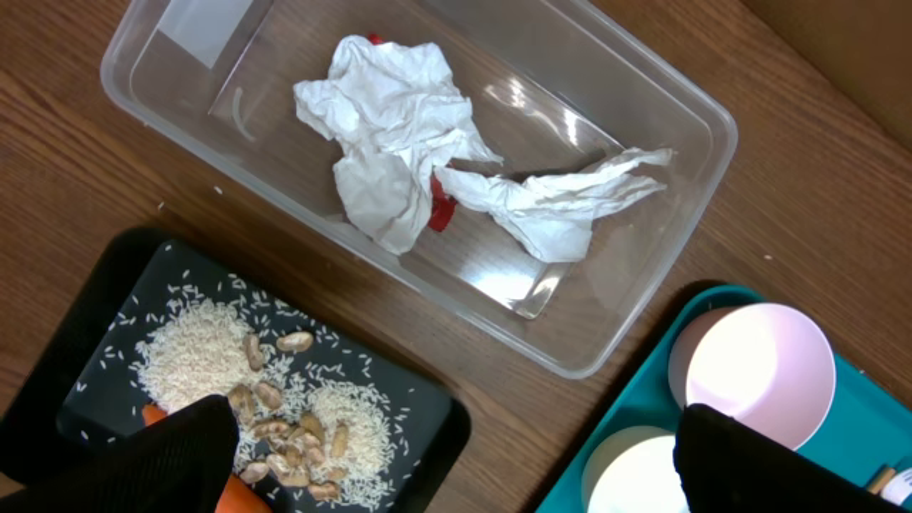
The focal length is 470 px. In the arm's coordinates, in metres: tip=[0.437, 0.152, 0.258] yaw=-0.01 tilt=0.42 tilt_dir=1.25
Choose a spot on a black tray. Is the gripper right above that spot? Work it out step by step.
Black tray: pixel (90, 394)
Going straight down, the gripper lands at: (409, 283)
Gap right in the image ≈ -0.229 m
Gap up in the image ≈ -0.079 m
Image right, in the arm's axes = (cos(yaw), sin(yaw)) = (cos(-0.01), sin(-0.01)) = (1.000, -0.010)
Image up, in the arm's axes = (-sin(yaw), cos(yaw)) = (0.010, 1.000)
Move = gap right * image right + gap up * image up = -0.229 * (1.000, -0.010) + (-0.079) * (0.010, 1.000) = (-0.230, -0.077) m
Goal = tip + move = (0.437, 0.152) + (-0.230, -0.077) = (0.207, 0.075) m
Distance to move = sqrt((-0.230)^2 + (-0.077)^2) = 0.243 m
Lined up (within 0.02 m)? 0.243 >= 0.02, so no
